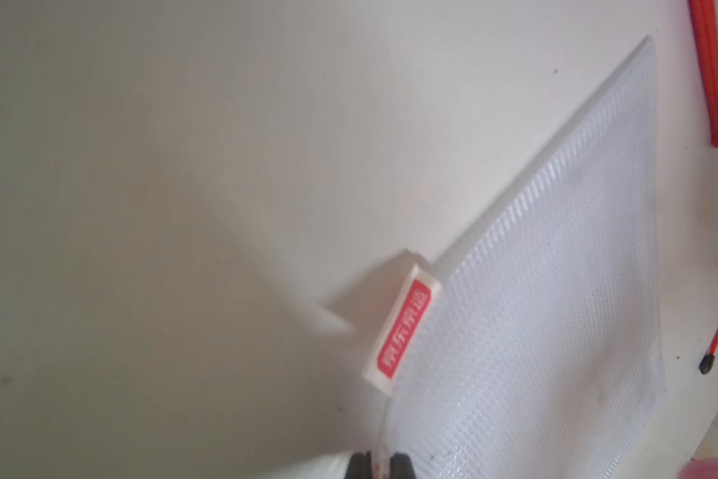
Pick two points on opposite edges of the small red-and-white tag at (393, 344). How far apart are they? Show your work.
Real size ≈ 3.4 cm
Edge pixels: (374, 384), (428, 273)
Size in the image = √((428 - 374)² + (384 - 273)²) = 123 px
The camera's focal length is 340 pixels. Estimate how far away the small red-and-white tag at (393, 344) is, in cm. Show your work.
Depth = focal length · real size / size in the image = 340 · 3.4 / 123 = 9.4 cm
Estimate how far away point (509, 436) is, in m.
0.14
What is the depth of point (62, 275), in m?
0.05
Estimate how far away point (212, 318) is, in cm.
6.9
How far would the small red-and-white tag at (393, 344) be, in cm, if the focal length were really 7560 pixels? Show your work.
Depth = focal length · real size / size in the image = 7560 · 3.4 / 123 = 209.0 cm
